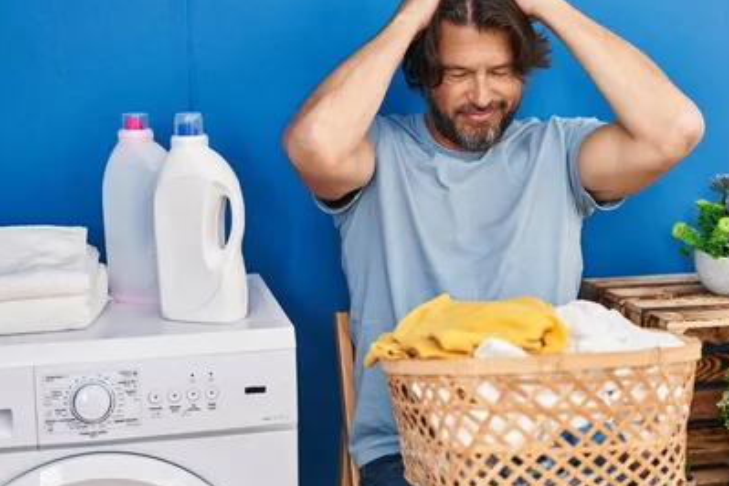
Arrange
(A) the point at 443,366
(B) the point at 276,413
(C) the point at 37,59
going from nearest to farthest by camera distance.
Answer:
(A) the point at 443,366 → (B) the point at 276,413 → (C) the point at 37,59

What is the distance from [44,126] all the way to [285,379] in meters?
0.74

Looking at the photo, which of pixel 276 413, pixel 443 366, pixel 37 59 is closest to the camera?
pixel 443 366

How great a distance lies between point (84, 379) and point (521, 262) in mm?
756

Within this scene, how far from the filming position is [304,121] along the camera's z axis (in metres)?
1.72

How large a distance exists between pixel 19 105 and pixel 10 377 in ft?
2.13

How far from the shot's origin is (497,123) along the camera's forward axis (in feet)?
6.09

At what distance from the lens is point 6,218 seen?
2.03 m

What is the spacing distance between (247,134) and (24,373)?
721 millimetres

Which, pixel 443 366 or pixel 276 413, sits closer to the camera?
pixel 443 366

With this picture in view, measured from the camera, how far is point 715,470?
214 cm

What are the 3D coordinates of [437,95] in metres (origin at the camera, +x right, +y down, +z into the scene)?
(0.13, -0.26, 1.86)

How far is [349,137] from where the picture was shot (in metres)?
1.74

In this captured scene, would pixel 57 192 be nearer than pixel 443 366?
No

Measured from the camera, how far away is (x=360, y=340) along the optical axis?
6.15 ft

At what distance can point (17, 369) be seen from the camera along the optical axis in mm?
1559

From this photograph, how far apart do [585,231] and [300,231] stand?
61 centimetres

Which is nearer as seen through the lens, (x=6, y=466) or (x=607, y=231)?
(x=6, y=466)

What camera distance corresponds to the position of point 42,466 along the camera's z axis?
5.19 feet

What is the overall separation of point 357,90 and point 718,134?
0.95 meters

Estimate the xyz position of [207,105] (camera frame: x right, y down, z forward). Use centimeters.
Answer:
(-31, -27, 207)

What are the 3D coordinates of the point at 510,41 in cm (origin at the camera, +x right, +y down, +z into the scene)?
(25, -34, 181)

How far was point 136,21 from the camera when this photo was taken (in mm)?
2019
